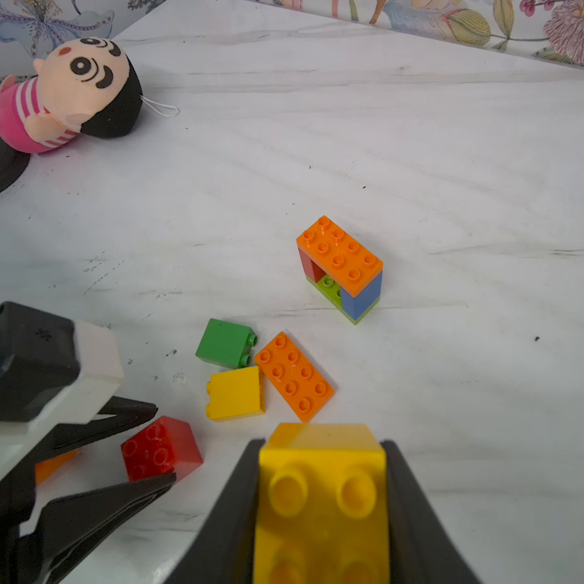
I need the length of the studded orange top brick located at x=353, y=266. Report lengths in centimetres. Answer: Approx. 6.4 cm
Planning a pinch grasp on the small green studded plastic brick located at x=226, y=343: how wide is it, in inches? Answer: Approx. 1.7 in
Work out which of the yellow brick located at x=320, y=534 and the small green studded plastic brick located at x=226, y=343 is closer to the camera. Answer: The yellow brick
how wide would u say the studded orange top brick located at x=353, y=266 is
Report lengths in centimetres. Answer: Approx. 3.1 cm
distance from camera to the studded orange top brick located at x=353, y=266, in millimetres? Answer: Approx. 237 mm
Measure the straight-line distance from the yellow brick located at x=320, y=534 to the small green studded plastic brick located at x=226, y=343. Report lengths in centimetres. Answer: Approx. 21.1 cm
